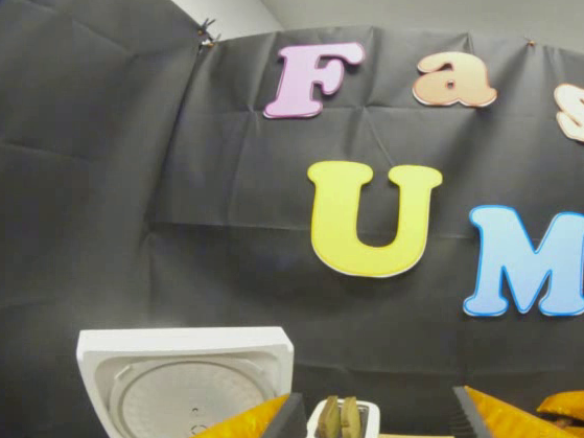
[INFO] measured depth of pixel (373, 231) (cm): 86.7
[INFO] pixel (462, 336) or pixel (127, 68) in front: pixel (462, 336)
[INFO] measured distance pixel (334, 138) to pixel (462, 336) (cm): 72.7
